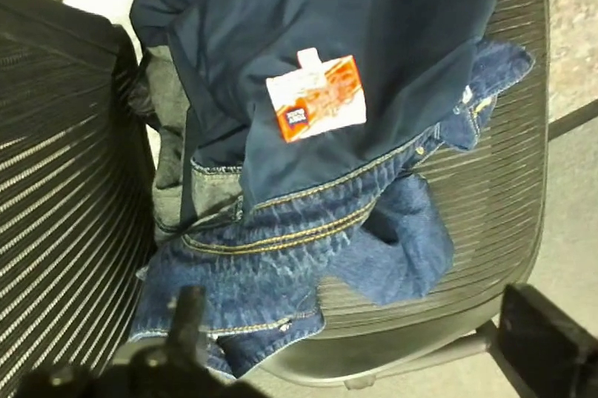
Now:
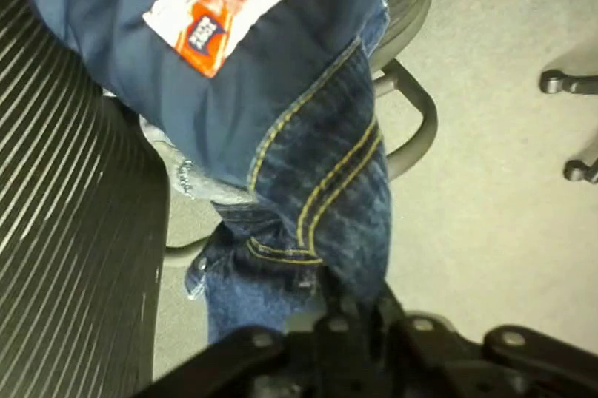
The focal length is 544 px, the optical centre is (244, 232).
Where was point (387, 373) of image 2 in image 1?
on the gripper
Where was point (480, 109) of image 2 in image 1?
hidden
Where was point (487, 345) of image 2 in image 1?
on the gripper
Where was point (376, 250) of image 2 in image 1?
moved
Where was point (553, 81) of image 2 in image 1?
out of view
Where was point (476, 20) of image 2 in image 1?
[557, 251]
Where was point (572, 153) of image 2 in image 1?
out of view
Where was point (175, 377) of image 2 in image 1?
on the gripper
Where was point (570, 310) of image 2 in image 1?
out of view
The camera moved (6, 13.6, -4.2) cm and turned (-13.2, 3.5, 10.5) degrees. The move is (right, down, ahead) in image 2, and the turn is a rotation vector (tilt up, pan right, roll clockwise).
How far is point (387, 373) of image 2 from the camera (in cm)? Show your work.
In image 1: it moves with the camera, so can't triangulate
Depth by eye ≈ 13.1 cm
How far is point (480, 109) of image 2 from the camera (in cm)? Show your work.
In image 1: hidden, so can't triangulate
Depth by eye ≈ 142.8 cm
